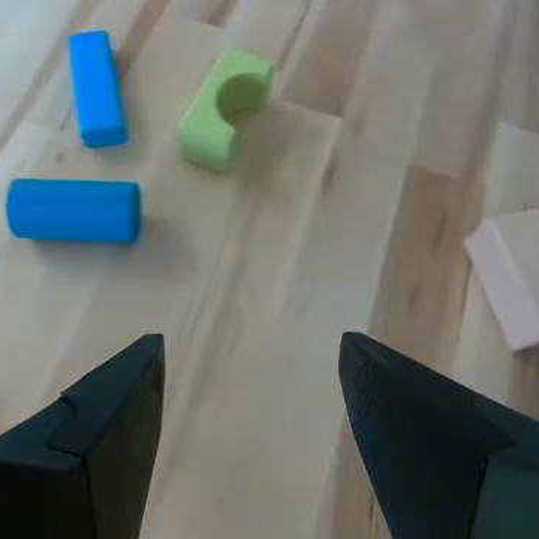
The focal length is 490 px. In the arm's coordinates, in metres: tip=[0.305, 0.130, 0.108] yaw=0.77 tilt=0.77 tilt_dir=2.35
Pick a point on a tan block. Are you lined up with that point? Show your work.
Tan block: pixel (529, 277)
Going straight down, the gripper lands at: (240, 427)
Error right in the image ~ 0.133 m
Error up in the image ~ 0.062 m
Image right, in the arm's axes = (cos(yaw), sin(yaw)) = (cos(0.77), sin(0.77)) = (0.718, 0.696)
Image up, in the arm's axes = (-sin(yaw), cos(yaw)) = (-0.696, 0.718)
Move = error right * image right + error up * image up = 0.133 * (0.718, 0.696) + 0.062 * (-0.696, 0.718) = (0.052, 0.137) m
New position = tip + move = (0.305, 0.130) + (0.052, 0.137) = (0.357, 0.267) m
Distance to move = sqrt(0.052**2 + 0.137**2) = 0.147 m
Lined up (within 0.02 m)? 0.147 >= 0.02, so no
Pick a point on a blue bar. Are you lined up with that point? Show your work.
Blue bar: pixel (93, 87)
Going straight down, the gripper lands at: (240, 427)
Error right in the image ~ -0.081 m
Error up in the image ~ 0.186 m
Image right, in the arm's axes = (cos(yaw), sin(yaw)) = (cos(0.77), sin(0.77)) = (0.718, 0.696)
Image up, in the arm's axes = (-sin(yaw), cos(yaw)) = (-0.696, 0.718)
Move = error right * image right + error up * image up = -0.081 * (0.718, 0.696) + 0.186 * (-0.696, 0.718) = (-0.188, 0.077) m
New position = tip + move = (0.305, 0.130) + (-0.188, 0.077) = (0.117, 0.207) m
Distance to move = sqrt((-0.188)**2 + 0.077**2) = 0.203 m
Lined up (within 0.02 m)? 0.203 >= 0.02, so no
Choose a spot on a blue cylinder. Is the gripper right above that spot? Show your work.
Blue cylinder: pixel (74, 211)
Going straight down, the gripper lands at: (240, 427)
Error right in the image ~ -0.079 m
Error up in the image ~ 0.098 m
Image right, in the arm's axes = (cos(yaw), sin(yaw)) = (cos(0.77), sin(0.77)) = (0.718, 0.696)
Image up, in the arm's axes = (-sin(yaw), cos(yaw)) = (-0.696, 0.718)
Move = error right * image right + error up * image up = -0.079 * (0.718, 0.696) + 0.098 * (-0.696, 0.718) = (-0.125, 0.015) m
New position = tip + move = (0.305, 0.130) + (-0.125, 0.015) = (0.180, 0.145) m
Distance to move = sqrt((-0.125)**2 + 0.015**2) = 0.126 m
Lined up (within 0.02 m)? 0.126 >= 0.02, so no
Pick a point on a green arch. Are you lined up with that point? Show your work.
Green arch: pixel (225, 105)
Going straight down, the gripper lands at: (240, 427)
Error right in the image ~ -0.005 m
Error up in the image ~ 0.170 m
Image right, in the arm's axes = (cos(yaw), sin(yaw)) = (cos(0.77), sin(0.77)) = (0.718, 0.696)
Image up, in the arm's axes = (-sin(yaw), cos(yaw)) = (-0.696, 0.718)
Move = error right * image right + error up * image up = -0.005 * (0.718, 0.696) + 0.170 * (-0.696, 0.718) = (-0.122, 0.119) m
New position = tip + move = (0.305, 0.130) + (-0.122, 0.119) = (0.183, 0.249) m
Distance to move = sqrt((-0.122)**2 + 0.119**2) = 0.170 m
Lined up (within 0.02 m)? 0.170 >= 0.02, so no
